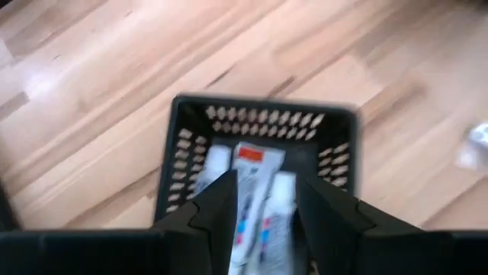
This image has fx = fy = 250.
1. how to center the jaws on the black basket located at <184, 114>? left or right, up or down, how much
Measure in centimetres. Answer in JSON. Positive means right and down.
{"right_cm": -4.9, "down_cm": -1.7}
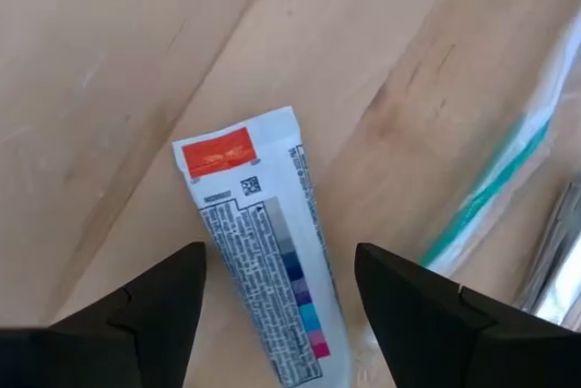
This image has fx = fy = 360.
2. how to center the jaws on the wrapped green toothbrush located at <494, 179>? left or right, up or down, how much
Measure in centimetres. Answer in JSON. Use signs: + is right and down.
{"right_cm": 6.4, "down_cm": -2.5}
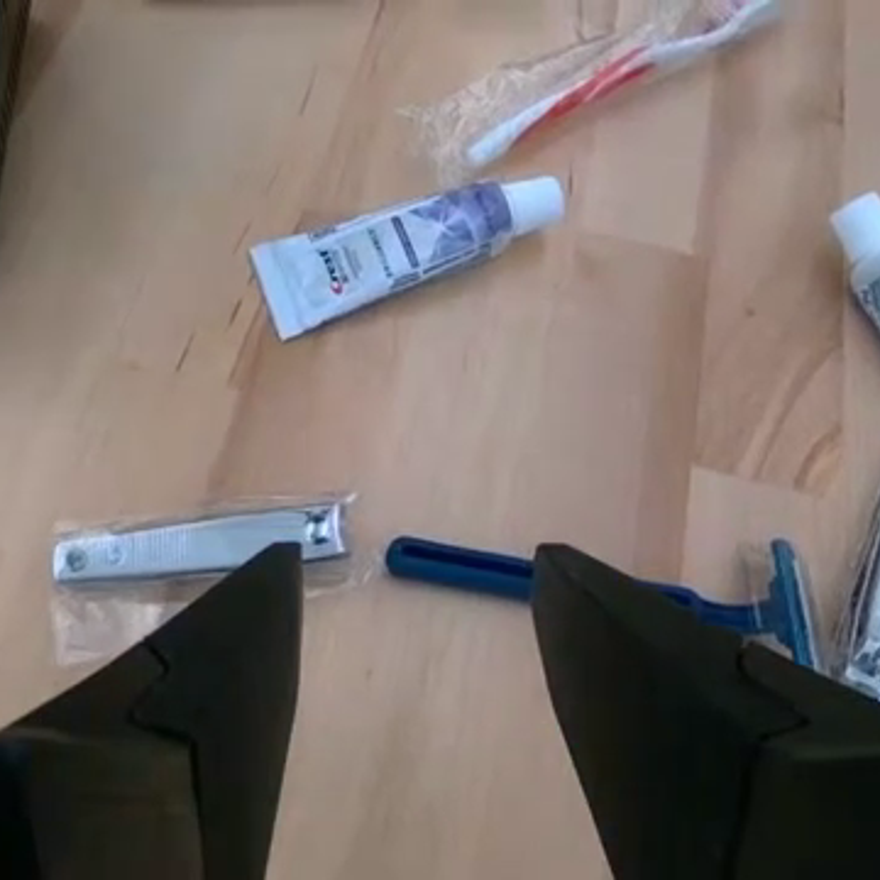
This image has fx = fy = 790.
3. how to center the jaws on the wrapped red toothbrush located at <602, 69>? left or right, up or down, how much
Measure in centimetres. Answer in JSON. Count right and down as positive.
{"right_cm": 8.2, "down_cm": -8.7}
